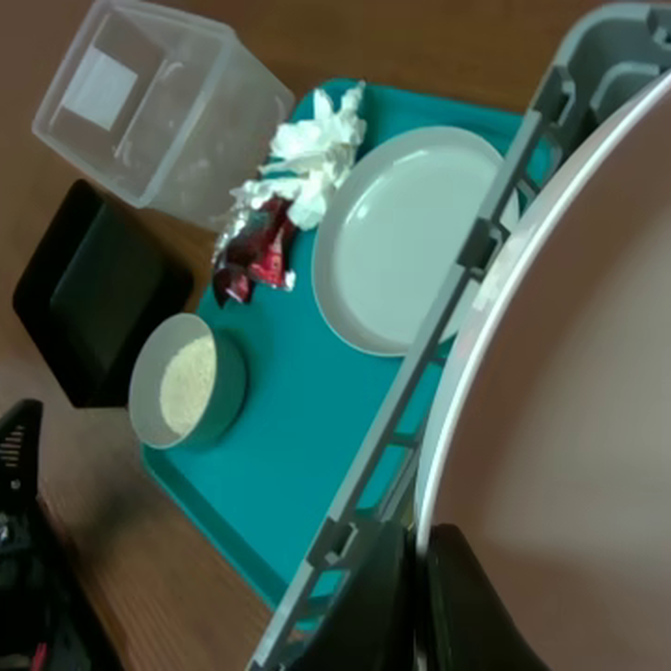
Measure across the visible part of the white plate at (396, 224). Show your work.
Actual size ≈ 18.2 cm
Edge pixels: (339, 335), (445, 127)
Size in pixels = √((445 - 339)² + (335 - 127)²) = 233 px
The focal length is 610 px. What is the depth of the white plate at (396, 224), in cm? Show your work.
Depth = focal length · actual size / size in pixels = 610 · 18.2 / 233 = 47.6 cm
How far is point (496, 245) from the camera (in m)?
0.346
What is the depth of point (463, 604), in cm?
6.5
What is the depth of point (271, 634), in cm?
34.0
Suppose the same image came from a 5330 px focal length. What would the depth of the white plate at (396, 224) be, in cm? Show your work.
Depth = focal length · actual size / size in pixels = 5330 · 18.2 / 233 = 416.3 cm
